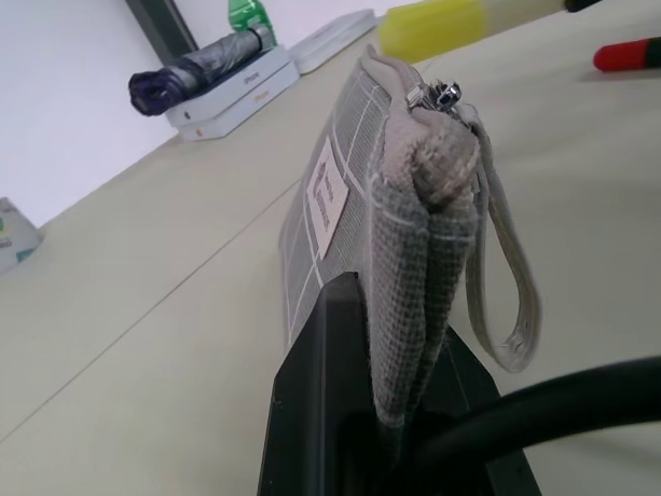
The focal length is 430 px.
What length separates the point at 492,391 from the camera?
0.064 m

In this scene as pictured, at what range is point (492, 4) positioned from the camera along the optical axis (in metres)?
0.227

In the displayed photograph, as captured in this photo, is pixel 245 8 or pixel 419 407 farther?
pixel 245 8

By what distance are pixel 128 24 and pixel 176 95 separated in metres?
0.458

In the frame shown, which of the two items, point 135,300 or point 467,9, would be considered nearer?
point 467,9

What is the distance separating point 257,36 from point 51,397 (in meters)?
0.557

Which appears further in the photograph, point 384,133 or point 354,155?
point 354,155

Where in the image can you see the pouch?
[370,183]

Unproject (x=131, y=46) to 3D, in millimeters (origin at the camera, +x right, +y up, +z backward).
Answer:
(-405, 409, -864)

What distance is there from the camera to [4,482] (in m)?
0.213

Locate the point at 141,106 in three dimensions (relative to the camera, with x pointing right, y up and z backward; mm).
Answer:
(-235, 177, -531)

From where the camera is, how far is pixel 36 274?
44.4 cm

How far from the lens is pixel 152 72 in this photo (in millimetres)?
528

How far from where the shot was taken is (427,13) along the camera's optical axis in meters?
0.227

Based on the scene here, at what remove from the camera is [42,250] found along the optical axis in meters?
0.496

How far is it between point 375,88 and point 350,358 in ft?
0.295

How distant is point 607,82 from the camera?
28.7 cm

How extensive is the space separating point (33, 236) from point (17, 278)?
7.4 cm
